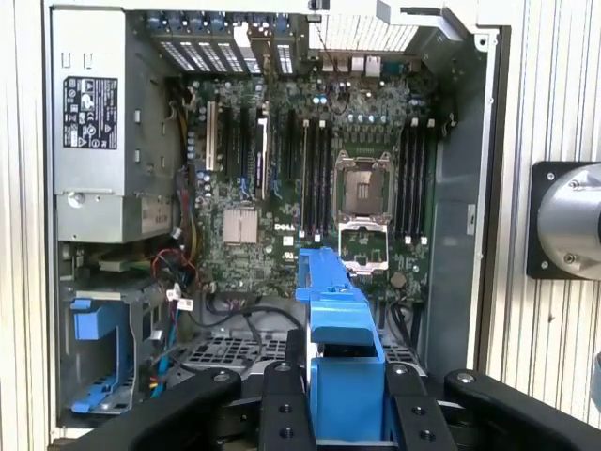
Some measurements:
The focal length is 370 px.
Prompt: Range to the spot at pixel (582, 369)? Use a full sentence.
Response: From the look of it, the spot at pixel (582, 369) is 529 mm from the camera.

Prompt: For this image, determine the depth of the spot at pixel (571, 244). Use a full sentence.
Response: Along the camera's viewing axis, the spot at pixel (571, 244) is 463 mm out.

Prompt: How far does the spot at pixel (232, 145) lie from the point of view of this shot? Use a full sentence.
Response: The distance between the camera and the spot at pixel (232, 145) comes out to 486 mm.

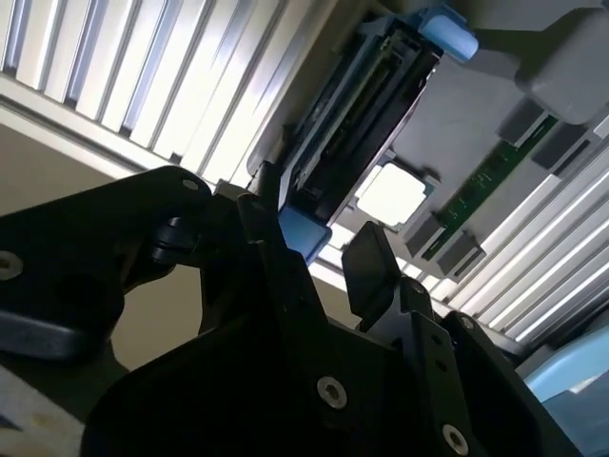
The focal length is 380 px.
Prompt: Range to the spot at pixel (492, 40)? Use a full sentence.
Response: From the look of it, the spot at pixel (492, 40) is 160 mm from the camera.

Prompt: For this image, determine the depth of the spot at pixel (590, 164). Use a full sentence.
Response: Along the camera's viewing axis, the spot at pixel (590, 164) is 286 mm out.

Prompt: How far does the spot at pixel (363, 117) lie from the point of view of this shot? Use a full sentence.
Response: The distance between the camera and the spot at pixel (363, 117) comes out to 120 mm.

